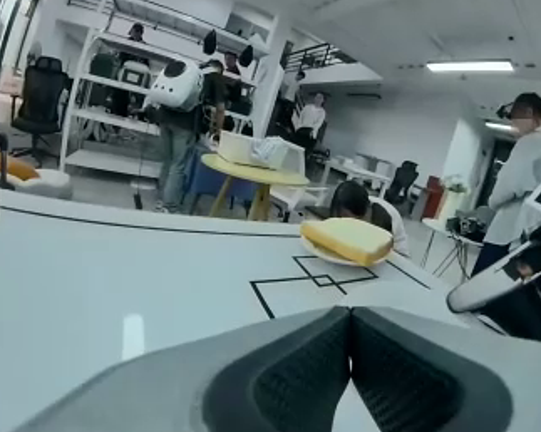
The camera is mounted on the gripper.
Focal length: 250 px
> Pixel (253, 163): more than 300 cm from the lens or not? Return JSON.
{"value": false}
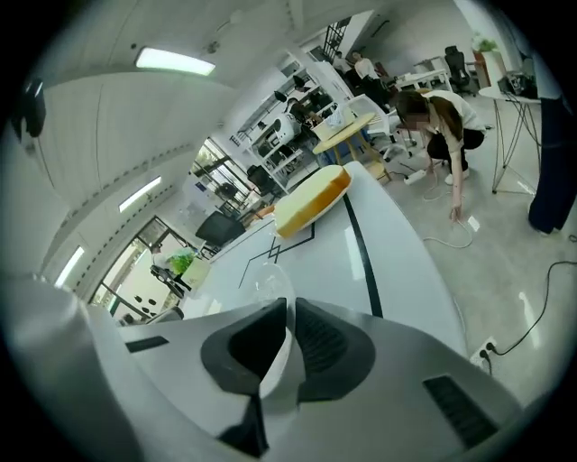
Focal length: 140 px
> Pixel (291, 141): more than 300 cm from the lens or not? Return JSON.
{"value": false}
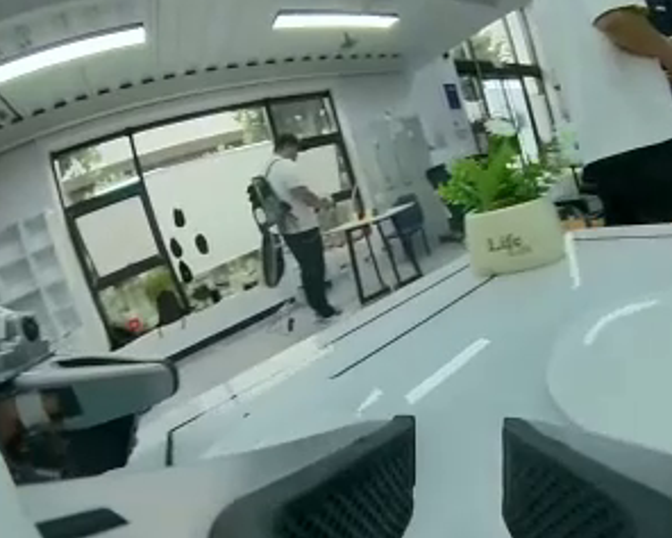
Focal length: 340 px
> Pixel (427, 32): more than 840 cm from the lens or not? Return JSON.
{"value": false}
